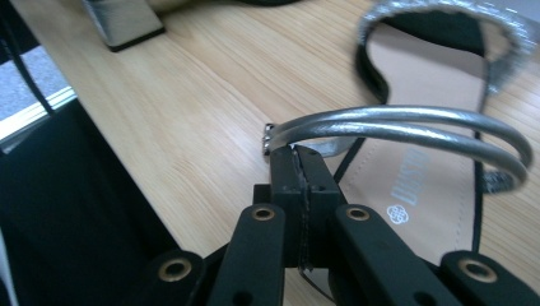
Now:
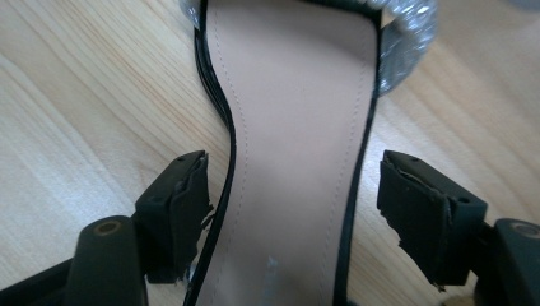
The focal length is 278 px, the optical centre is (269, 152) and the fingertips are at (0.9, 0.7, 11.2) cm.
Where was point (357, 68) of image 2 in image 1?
[468, 76]
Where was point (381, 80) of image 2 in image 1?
[489, 86]
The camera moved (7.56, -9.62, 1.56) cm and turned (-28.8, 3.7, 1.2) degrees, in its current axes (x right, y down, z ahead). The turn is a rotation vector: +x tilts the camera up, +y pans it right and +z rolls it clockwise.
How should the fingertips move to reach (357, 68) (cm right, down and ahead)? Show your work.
Same point in image 1: (468, 76)
Lens distortion: small
Corrected for the turn = (468, 76) rotated by (28.8, -3.7, -1.2) degrees = (498, -113)
Disparity in y = -113 - 68 = -181 px
Pixels from centre = -113 - 152 = -265 px
Depth = (focal length * move down - pixels from centre * move ahead) / disparity = (278 * (-9.62) - (-265) * 1.56) / (-181) = (-2674.36 - (-413.4)) / (-181) = -2260.96 / (-181) = 12.5 cm
Right of the camera = (x - centre x) * depth / focal length = (357 - 269) * 12.5 / 278 = 4.0 cm
Down from the camera = (y - centre y) * depth / focal length = (68 - 152) * 12.5 / 278 = -3.8 cm
Offset = (right, down, depth) - fingertips = (4.0, -3.8, 12.5) - (0.9, 0.7, 11.2) = (3.1, -4.5, 1.3) cm
Between the fingers? no
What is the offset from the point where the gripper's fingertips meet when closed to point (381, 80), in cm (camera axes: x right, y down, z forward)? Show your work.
Same point in image 1: (489, 86)
Lens distortion: small
Corrected for the turn = (489, 86) rotated by (28.8, -3.7, -1.2) degrees = (518, -96)
Disparity in y = -96 - 80 = -176 px
Pixels from centre = -96 - 152 = -248 px
Depth = (focal length * move down - pixels from centre * move ahead) / disparity = (278 * (-9.62) - (-248) * 1.56) / (-176) = (-2674.36 - (-386.88)) / (-176) = -2287.48 / (-176) = 13.0 cm
Right of the camera = (x - centre x) * depth / focal length = (381 - 269) * 13.0 / 278 = 5.2 cm
Down from the camera = (y - centre y) * depth / focal length = (80 - 152) * 13.0 / 278 = -3.4 cm
Offset = (right, down, depth) - fingertips = (5.2, -3.4, 13.0) - (0.9, 0.7, 11.2) = (4.3, -4.1, 1.8) cm
Between the fingers? no
